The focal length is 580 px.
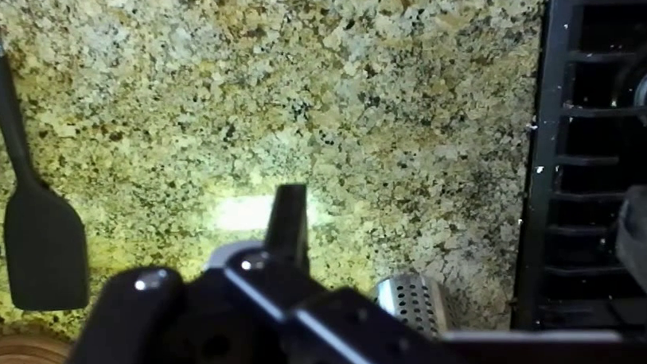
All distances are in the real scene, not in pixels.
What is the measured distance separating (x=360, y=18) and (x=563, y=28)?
0.716 ft

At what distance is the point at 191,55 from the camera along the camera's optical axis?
64.4cm

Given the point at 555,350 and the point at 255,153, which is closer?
the point at 555,350

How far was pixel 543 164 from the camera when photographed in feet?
2.220

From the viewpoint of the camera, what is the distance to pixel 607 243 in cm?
72.7

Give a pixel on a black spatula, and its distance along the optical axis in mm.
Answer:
[44,246], 744 mm

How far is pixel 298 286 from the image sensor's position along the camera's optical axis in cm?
10.9

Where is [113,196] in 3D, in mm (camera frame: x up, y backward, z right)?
(-17, -723, -253)

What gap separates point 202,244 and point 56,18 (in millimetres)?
308

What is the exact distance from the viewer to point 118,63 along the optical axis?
65.0 centimetres

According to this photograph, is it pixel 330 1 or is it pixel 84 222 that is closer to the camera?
pixel 330 1

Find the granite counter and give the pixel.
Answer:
(290, 80)

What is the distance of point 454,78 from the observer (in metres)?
0.650

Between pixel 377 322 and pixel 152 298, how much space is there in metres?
0.041

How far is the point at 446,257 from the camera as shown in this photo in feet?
2.478

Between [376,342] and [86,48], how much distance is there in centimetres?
63.9

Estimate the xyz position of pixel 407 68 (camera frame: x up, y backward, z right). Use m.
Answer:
(0.128, -0.647, 0.095)

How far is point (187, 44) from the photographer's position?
2.095 feet

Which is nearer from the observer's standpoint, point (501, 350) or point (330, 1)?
point (501, 350)
